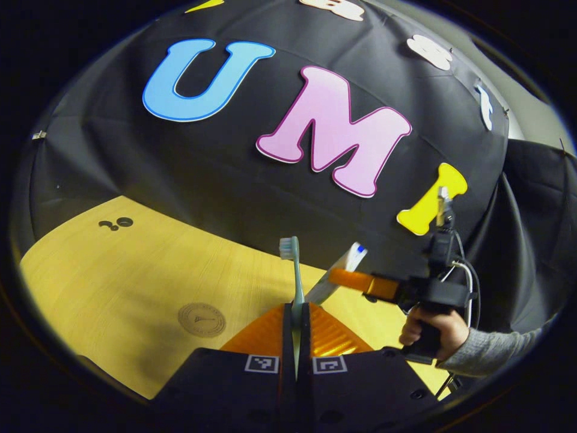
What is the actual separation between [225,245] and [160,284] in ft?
0.909

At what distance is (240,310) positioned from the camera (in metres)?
0.356

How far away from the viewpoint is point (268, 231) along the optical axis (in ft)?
1.914

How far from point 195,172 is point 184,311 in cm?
38.9

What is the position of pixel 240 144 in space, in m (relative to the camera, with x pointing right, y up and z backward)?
(-0.121, 0.204, -0.437)

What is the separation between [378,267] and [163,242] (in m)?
0.749

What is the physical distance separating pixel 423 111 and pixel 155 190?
2.880ft

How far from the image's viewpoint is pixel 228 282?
42.8 centimetres

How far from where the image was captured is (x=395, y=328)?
45.0 cm

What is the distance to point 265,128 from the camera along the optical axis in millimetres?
419

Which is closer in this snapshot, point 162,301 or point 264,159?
point 162,301

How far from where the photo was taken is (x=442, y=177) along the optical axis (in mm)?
490

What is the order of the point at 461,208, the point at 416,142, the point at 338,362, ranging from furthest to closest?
the point at 461,208 → the point at 416,142 → the point at 338,362

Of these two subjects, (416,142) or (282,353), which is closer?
(282,353)

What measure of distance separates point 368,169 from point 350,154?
74mm

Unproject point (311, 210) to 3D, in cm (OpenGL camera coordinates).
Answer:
(6.4, 1.9, -54.9)

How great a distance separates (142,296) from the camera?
0.257 metres

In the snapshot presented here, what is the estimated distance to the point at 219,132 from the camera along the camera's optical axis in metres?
0.414

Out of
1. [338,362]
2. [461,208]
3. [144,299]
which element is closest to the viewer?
[338,362]

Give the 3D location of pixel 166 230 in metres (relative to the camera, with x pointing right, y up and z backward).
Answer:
(-0.371, -0.044, -0.502)

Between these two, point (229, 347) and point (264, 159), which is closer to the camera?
point (229, 347)

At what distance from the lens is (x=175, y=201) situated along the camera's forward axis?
52.1 cm

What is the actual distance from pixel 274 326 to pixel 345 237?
20.97 inches
